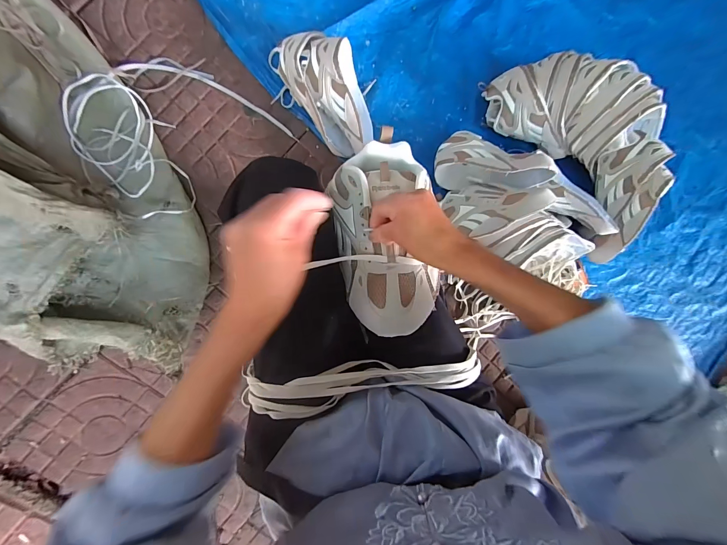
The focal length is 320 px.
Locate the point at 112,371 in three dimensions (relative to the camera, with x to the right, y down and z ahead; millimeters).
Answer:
(-517, 205, 654)

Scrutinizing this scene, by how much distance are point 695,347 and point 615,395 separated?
851mm

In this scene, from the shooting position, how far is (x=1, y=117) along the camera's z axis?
1.784 feet

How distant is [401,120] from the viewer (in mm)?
759

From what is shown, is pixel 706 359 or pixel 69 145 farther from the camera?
pixel 706 359

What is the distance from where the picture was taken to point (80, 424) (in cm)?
66.4

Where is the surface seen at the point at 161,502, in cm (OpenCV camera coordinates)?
(-13.9, 15.8, 21.8)

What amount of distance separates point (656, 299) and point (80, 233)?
1314 mm

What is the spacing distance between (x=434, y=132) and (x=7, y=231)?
33.94 inches

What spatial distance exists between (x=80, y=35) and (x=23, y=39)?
95mm

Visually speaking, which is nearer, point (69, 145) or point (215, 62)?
point (69, 145)

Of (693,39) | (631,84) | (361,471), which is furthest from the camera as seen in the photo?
(693,39)

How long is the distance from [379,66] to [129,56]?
55.2 centimetres

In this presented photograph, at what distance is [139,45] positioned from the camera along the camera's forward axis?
0.693 meters

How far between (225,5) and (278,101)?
0.235 m

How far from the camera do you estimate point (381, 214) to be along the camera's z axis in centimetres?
34.1

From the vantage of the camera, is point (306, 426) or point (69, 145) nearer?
point (306, 426)

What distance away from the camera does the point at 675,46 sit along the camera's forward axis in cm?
80.1

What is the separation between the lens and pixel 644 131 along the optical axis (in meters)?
0.642

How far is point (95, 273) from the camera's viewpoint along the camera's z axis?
641mm

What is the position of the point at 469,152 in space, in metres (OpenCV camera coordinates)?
(0.210, -0.236, 0.623)

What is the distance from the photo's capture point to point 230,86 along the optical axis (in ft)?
2.344

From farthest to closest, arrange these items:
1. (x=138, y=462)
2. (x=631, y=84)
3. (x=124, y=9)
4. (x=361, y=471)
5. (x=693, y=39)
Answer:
1. (x=693, y=39)
2. (x=124, y=9)
3. (x=631, y=84)
4. (x=361, y=471)
5. (x=138, y=462)
